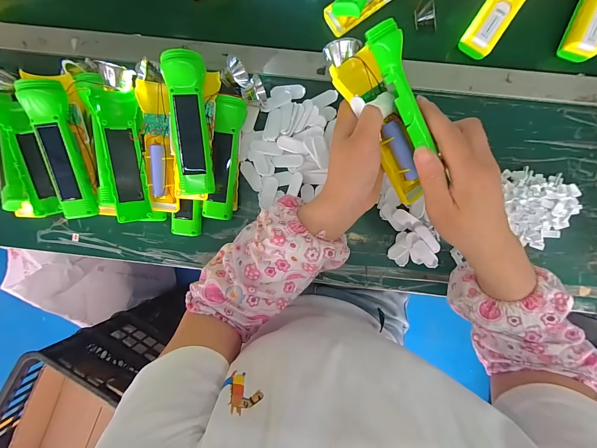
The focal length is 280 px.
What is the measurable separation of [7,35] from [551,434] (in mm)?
793

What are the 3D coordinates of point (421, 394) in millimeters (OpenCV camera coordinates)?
(108, 149, 249)

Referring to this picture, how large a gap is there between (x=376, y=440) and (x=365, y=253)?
25.6 cm

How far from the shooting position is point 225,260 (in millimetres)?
327

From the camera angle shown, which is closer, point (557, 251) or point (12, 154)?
point (12, 154)

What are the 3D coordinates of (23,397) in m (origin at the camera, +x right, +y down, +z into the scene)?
(-0.560, 0.352, 0.551)

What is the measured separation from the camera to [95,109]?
1.076 ft

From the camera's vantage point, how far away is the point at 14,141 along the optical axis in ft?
1.21

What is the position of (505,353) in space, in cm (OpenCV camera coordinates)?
(24.2, 15.2, 33.7)

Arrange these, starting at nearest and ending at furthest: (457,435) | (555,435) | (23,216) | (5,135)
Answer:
(457,435) → (555,435) → (5,135) → (23,216)

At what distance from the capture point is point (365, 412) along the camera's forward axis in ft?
0.75

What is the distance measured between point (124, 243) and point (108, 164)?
13.8 cm

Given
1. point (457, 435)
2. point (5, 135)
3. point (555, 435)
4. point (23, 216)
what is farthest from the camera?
point (23, 216)

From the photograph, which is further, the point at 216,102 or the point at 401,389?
the point at 216,102

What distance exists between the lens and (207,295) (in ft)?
1.10

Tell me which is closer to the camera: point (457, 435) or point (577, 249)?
point (457, 435)

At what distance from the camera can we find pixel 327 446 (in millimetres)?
202

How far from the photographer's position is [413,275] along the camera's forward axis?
434 millimetres

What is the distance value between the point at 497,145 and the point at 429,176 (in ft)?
0.83

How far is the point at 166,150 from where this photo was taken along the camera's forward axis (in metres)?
0.35

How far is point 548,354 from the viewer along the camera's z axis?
12.12 inches

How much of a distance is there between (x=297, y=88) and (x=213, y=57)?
0.13 m

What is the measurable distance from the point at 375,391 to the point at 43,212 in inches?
18.41
